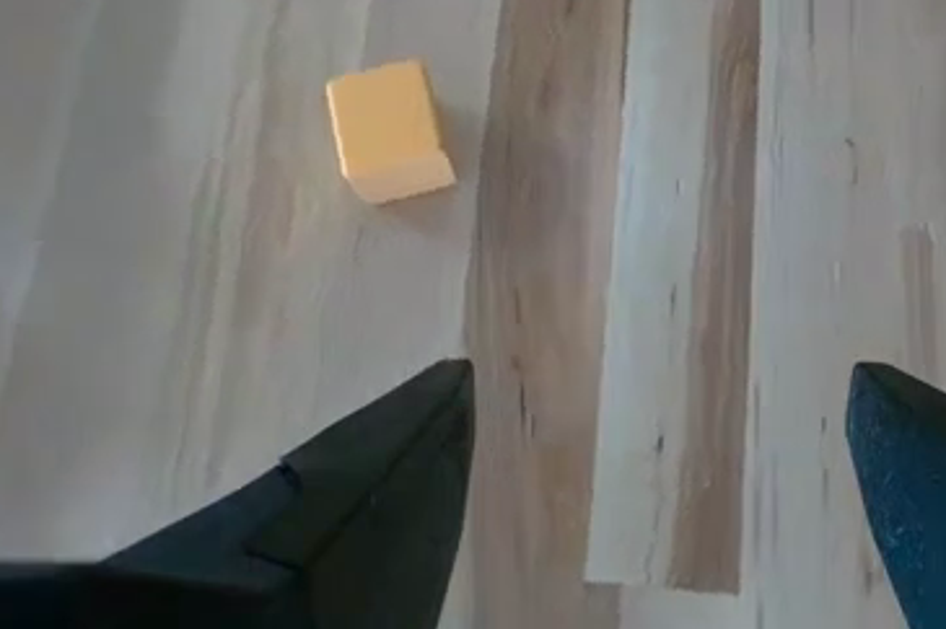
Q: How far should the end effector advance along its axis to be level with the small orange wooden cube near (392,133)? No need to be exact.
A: 5 inches
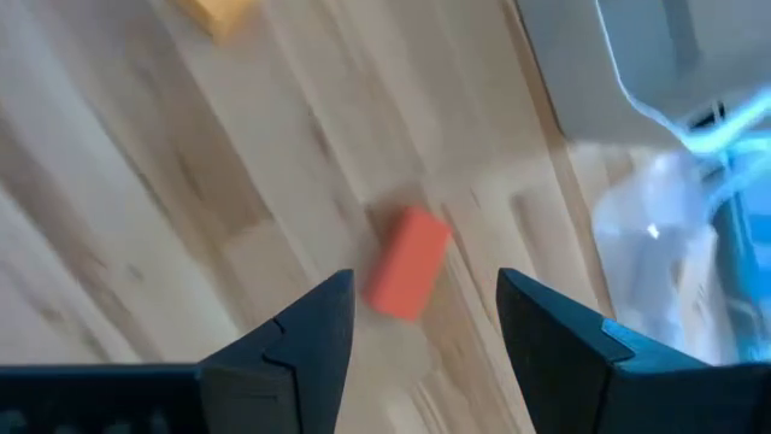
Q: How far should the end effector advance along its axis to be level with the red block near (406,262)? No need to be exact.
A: 4 inches
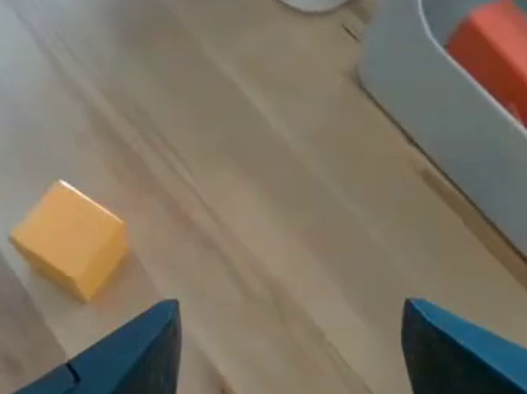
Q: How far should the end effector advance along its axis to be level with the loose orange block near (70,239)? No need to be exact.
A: 3 inches
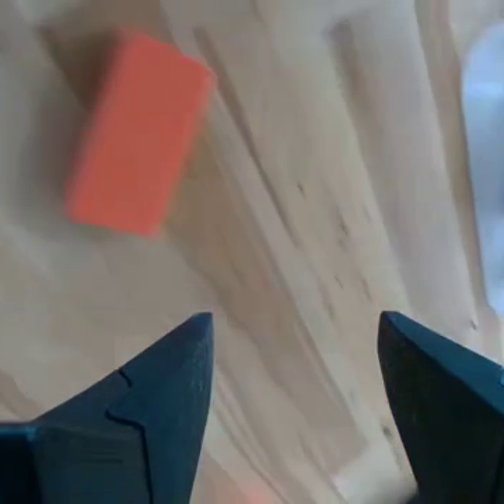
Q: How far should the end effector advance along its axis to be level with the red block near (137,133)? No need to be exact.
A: 2 inches
